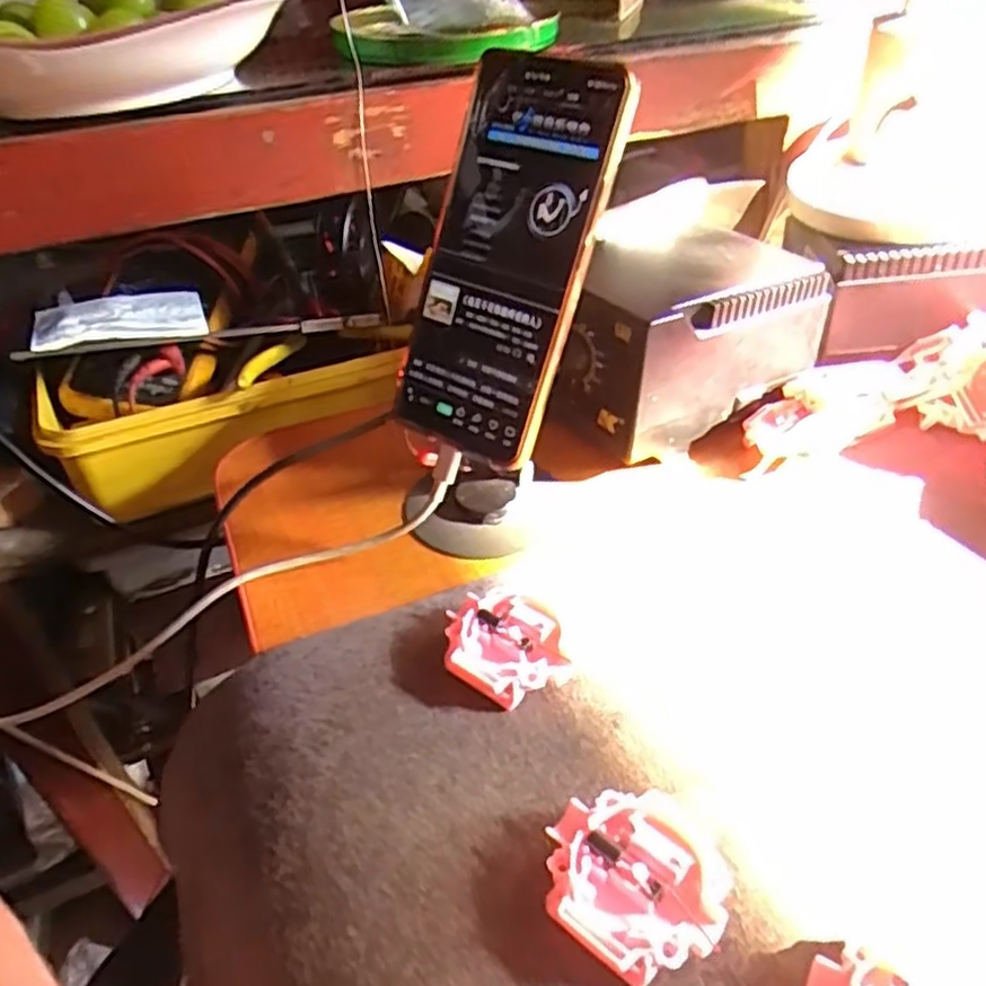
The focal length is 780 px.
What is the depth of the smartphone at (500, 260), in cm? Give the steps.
Opposite edges: (569, 57), (463, 455)
Physical span parallel to the image plane ≈ 17.8 cm
Span in pixels = √((569 − 463)² + (455 − 57)²) = 412 px
Distance = focal length × physical span ÷ span in pixels = 780 × 17.8 ÷ 412 = 33.7 cm
